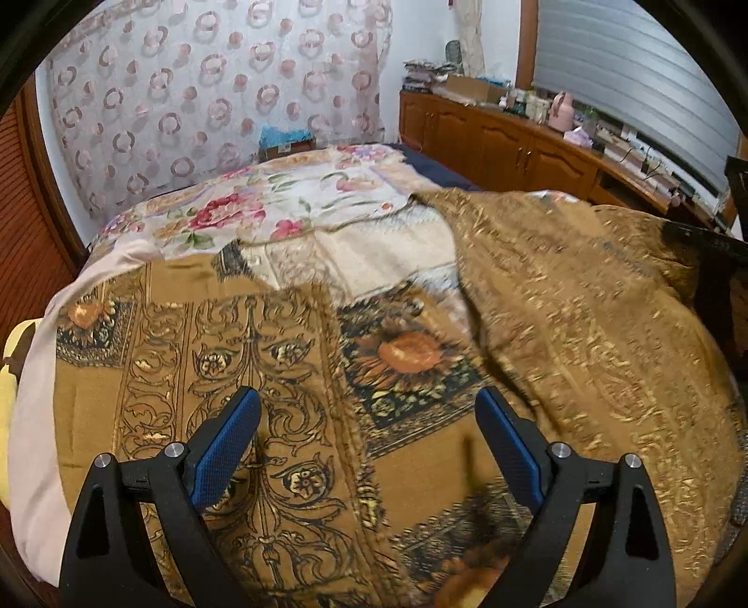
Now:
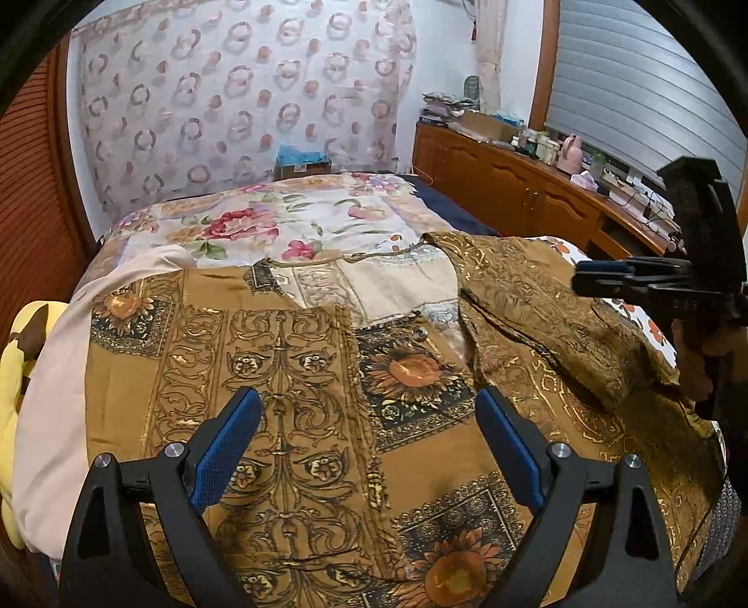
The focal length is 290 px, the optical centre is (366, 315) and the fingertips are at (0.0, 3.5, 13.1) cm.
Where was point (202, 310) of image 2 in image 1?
[165, 306]
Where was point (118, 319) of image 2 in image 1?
[81, 329]
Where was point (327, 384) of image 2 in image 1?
[304, 378]
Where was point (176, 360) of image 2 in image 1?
[139, 366]
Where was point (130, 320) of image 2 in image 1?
[92, 328]
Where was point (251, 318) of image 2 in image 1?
[218, 308]
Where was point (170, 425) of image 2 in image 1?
[136, 442]
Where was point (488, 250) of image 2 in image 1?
[486, 206]
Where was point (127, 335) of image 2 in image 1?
[90, 346]
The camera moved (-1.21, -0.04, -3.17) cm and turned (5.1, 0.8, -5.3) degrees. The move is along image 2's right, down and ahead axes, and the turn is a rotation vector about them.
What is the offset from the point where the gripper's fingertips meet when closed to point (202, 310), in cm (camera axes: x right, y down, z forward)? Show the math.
Same point in image 1: (165, 306)
Lens distortion: too large to triangulate
Depth by eye ≈ 18.2 cm
Right of the camera ≈ -11.7 cm
Down from the camera ≈ -0.4 cm
From the fingertips = (right, down, depth) - fingertips = (-11.7, -0.4, 18.2) - (0.0, 3.5, 13.1) = (-11.7, -3.9, 5.1) cm
Between the fingers? no
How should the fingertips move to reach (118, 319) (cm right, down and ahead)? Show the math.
Same point in image 1: (81, 329)
Lens distortion: too large to triangulate
Depth by eye ≈ 14.5 cm
Right of the camera ≈ -17.2 cm
Down from the camera ≈ 0.3 cm
From the fingertips = (right, down, depth) - fingertips = (-17.2, 0.3, 14.5) - (0.0, 3.5, 13.1) = (-17.2, -3.2, 1.4) cm
Between the fingers? no
